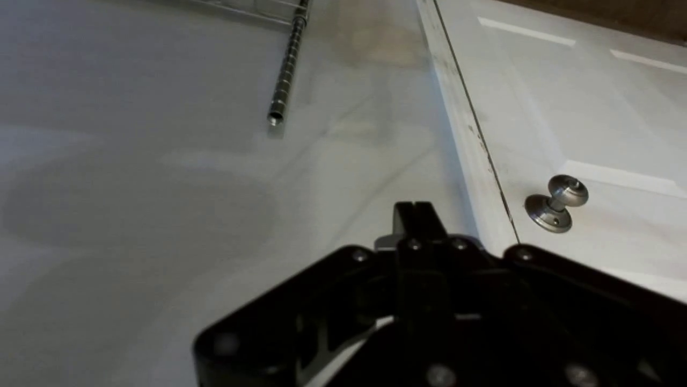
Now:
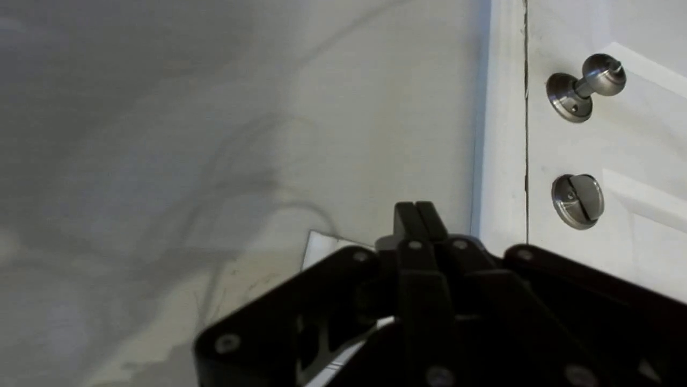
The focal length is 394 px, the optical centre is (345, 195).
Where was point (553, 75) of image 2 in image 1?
[527, 198]
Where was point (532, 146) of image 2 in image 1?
hidden
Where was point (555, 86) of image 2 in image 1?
[532, 207]
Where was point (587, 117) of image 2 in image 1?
[569, 226]
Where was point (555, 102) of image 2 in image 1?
[537, 219]
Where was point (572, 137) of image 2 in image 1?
[563, 246]
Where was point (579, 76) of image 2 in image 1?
[549, 195]
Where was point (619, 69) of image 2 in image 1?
[578, 184]
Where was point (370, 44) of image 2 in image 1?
[372, 208]
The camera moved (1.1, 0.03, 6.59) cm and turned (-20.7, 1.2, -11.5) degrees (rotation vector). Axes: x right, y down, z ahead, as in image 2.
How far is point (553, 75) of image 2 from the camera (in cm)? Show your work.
In image 1: (527, 198)
Lens distortion: small
Without the rotation = (527, 198) rotated by (20.7, -1.2, 11.5) degrees = (536, 90)
Disparity in x = 536 - 553 = -17 px
Pixels from centre = 536 - 345 = 191 px
Depth = (focal length · move right - pixels from centre · move ahead) / disparity = (394 · 1.1 - 191 · 6.59) / (-17) = (433.4 - 1258.69) / (-17) = -825.29 / (-17) = 48.5 cm
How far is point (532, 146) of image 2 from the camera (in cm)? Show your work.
In image 1: hidden, so can't triangulate
Estimated depth ≈ 44.1 cm
